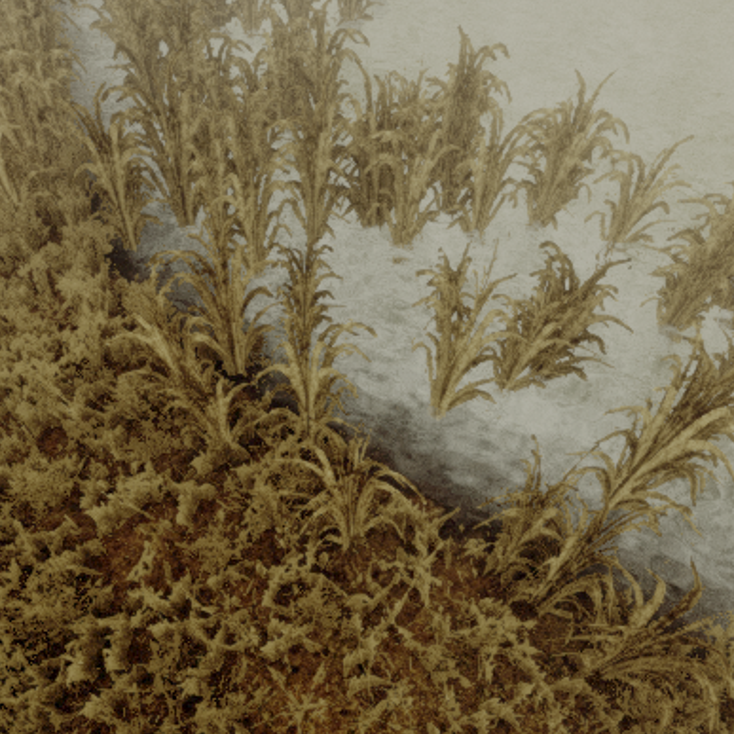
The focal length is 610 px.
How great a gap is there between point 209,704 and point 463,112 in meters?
6.65

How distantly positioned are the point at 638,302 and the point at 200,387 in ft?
16.6

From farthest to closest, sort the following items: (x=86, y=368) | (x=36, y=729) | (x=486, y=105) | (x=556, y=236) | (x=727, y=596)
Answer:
(x=556, y=236) > (x=486, y=105) > (x=86, y=368) > (x=727, y=596) > (x=36, y=729)

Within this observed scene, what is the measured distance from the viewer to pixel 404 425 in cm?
586

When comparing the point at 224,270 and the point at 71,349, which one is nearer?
the point at 224,270

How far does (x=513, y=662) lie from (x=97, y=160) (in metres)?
5.98

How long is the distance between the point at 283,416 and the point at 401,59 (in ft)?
24.0

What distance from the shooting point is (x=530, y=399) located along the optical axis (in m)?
6.22

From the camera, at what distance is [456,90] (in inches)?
277

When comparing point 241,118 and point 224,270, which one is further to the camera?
point 241,118

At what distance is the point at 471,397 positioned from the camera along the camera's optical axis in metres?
5.58

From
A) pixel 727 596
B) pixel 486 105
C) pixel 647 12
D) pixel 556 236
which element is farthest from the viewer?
pixel 647 12

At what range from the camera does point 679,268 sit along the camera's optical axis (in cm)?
601

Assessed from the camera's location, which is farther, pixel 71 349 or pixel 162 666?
pixel 71 349

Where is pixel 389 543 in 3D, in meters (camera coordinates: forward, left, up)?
(5.05, -0.18, -1.51)

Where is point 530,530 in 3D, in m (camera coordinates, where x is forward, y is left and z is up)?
(4.33, -1.15, -1.18)

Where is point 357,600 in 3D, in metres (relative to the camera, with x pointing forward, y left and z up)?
(4.35, 0.08, -1.74)

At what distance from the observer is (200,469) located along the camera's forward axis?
518 cm

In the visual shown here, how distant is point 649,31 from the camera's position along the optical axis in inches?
432

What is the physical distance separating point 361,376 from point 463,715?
322 centimetres

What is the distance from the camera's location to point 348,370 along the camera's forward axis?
6.27 metres

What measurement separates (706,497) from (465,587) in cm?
244

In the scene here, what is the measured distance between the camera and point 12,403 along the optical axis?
219 inches
